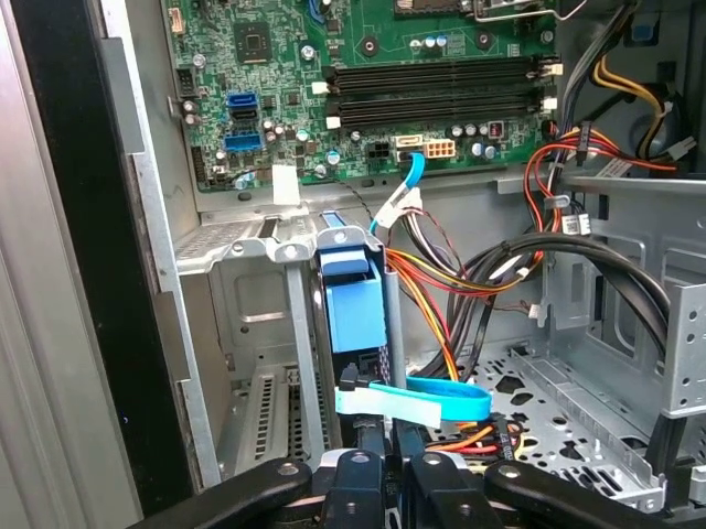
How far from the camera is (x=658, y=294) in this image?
21.7cm

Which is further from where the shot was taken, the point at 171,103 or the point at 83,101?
the point at 171,103

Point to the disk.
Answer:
(356, 313)

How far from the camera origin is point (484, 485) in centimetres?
10.2

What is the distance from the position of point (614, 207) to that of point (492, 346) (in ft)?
0.474

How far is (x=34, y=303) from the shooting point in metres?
0.302

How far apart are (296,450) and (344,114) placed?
202 mm

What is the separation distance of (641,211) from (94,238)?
26.1 cm

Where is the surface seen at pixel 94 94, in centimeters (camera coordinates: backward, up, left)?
(-12.3, 5.0, 7.3)

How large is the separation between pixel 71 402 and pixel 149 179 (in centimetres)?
26.9

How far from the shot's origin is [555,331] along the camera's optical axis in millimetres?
340

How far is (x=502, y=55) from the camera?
0.948 ft

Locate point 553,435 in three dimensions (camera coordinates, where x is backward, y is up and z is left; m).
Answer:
(-0.251, -0.096, -0.116)

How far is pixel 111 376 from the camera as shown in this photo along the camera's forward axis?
0.141 metres

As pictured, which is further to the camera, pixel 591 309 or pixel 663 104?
pixel 591 309

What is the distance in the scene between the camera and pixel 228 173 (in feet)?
0.922

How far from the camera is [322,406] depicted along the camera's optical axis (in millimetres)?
180

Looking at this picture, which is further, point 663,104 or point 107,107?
point 663,104
